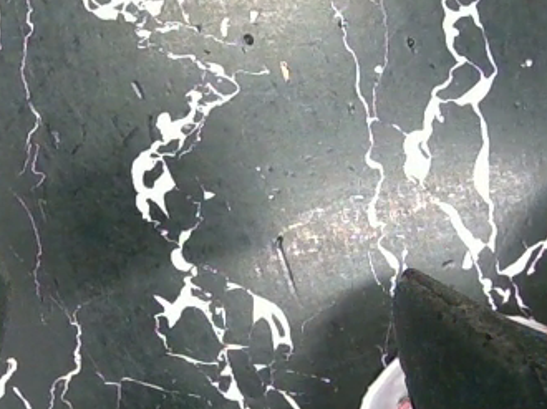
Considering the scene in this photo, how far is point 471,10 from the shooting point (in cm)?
26.2

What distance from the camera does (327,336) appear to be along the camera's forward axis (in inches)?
10.76

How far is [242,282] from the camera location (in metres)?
0.26

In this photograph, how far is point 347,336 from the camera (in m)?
0.28

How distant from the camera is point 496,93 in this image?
0.883 feet

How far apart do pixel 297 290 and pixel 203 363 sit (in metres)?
0.05

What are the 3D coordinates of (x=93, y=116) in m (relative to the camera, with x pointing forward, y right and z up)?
(0.244, -0.069, 0.034)

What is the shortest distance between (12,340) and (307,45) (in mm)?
165

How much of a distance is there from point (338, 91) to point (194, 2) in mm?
66

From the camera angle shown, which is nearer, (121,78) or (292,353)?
(121,78)

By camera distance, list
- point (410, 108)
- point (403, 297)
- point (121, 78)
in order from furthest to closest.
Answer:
point (410, 108) → point (121, 78) → point (403, 297)

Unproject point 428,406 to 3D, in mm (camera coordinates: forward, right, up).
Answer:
(129, 30, -39)

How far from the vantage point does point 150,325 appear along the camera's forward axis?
0.26 metres

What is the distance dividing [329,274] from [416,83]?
0.274 ft

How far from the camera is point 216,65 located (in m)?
0.25

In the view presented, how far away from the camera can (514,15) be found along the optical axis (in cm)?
26.6

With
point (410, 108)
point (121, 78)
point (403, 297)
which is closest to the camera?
point (403, 297)

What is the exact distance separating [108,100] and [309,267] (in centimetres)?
10.4

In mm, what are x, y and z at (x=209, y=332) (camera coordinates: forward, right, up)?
(265, -26, -52)

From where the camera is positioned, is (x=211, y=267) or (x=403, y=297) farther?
(x=211, y=267)

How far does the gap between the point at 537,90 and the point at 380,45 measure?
68 mm

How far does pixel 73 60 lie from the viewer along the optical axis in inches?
9.42

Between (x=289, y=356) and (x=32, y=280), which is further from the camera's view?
(x=289, y=356)
